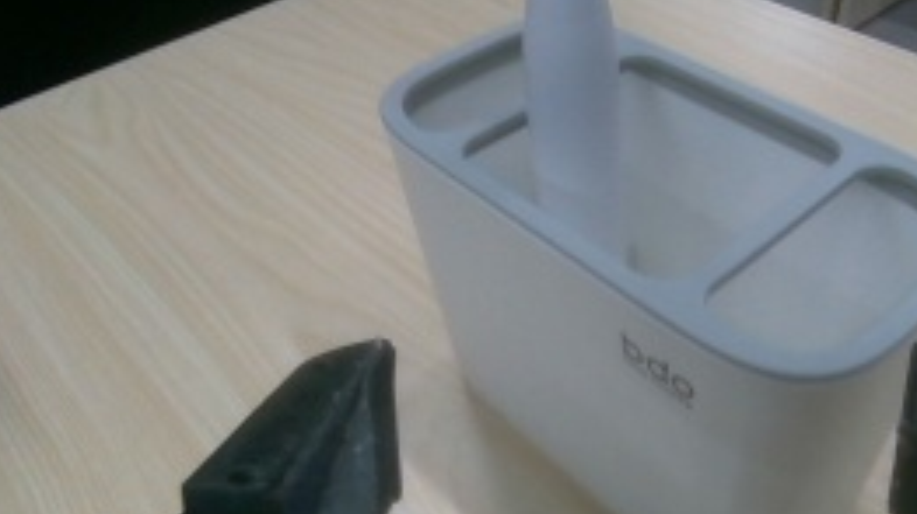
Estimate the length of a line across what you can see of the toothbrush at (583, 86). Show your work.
Real size ≈ 2.2 cm
Opposite edges: (527, 89), (618, 85)
Size in the image = sqrt((618 - 527)^2 + (89 - 85)^2) = 91 px
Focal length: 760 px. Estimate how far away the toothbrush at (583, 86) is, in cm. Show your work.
Distance = focal length * real size / size in the image = 760 * 2.2 / 91 = 18.4 cm
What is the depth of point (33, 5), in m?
0.472
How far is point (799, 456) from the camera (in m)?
0.160
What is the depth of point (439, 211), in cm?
20.0
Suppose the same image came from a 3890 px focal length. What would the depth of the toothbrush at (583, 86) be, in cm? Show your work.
Distance = focal length * real size / size in the image = 3890 * 2.2 / 91 = 94.0 cm
